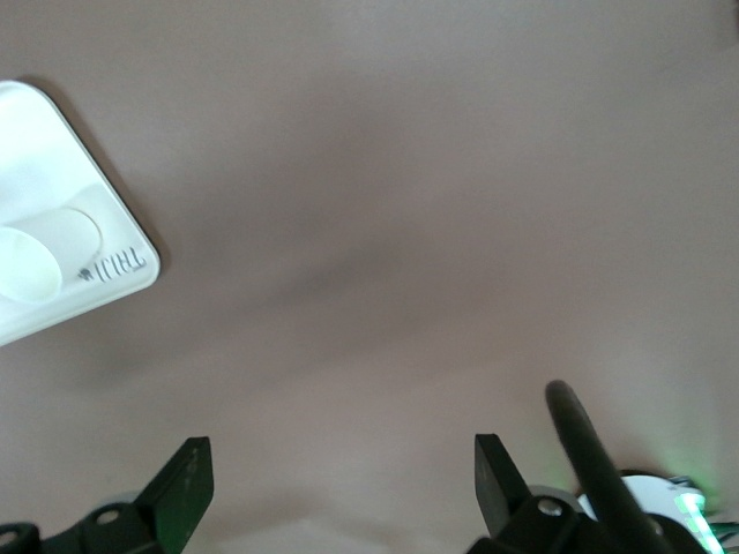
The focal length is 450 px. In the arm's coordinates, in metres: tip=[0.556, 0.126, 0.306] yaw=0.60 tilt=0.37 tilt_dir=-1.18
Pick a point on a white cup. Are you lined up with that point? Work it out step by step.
White cup: pixel (47, 247)
Where the gripper would land: (381, 195)
Offset right in the picture ≈ -0.290 m
Offset up in the picture ≈ -0.023 m
Picture right, in the arm's axes = (cos(yaw), sin(yaw)) = (cos(0.60), sin(0.60)) = (0.825, 0.565)
Picture up, in the arm's axes = (-sin(yaw), cos(yaw)) = (-0.565, 0.825)
Move = offset right × picture right + offset up × picture up = -0.290 × (0.825, 0.565) + (-0.023) × (-0.565, 0.825) = (-0.226, -0.183) m
Goal = tip + move = (0.556, 0.126) + (-0.226, -0.183) = (0.330, -0.057) m
Length of the move = √((-0.226)² + (-0.183)²) = 0.291 m
Lined up (within 0.02 m)? 0.291 ≥ 0.02, so no
